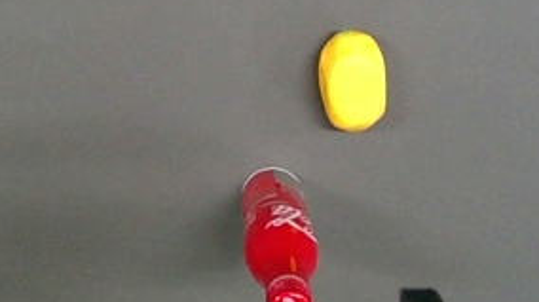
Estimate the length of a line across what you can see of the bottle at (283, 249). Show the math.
Physical size ≈ 5.0 cm
Edges: (245, 253), (317, 247)
Size in pixels = √((317 − 245)² + (253 − 247)²) = 72 px
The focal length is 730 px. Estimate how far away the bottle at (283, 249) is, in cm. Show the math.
Distance = focal length × physical size ÷ size in pixels = 730 × 5.0 ÷ 72 = 50.7 cm
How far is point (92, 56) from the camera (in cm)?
59.8
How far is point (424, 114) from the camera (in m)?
0.61
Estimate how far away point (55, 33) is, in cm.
59.4
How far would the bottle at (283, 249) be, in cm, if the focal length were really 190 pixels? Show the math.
Distance = focal length × physical size ÷ size in pixels = 190 × 5.0 ÷ 72 = 13.2 cm
